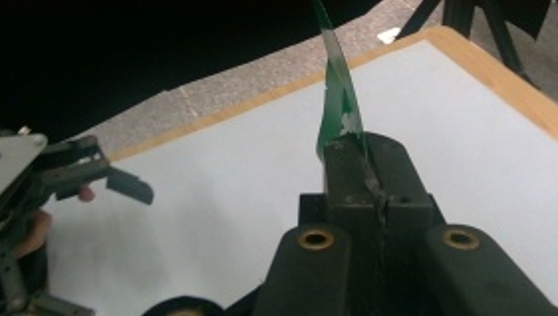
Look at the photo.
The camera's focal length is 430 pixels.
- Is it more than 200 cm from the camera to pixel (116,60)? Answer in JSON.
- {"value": false}
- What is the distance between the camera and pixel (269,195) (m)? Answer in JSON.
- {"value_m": 0.437}
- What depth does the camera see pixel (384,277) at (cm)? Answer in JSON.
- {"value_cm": 8.0}
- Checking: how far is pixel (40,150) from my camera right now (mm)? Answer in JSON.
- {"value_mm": 298}
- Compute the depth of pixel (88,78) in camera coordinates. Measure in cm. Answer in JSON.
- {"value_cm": 110.1}
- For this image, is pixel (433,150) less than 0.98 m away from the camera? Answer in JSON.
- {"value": true}
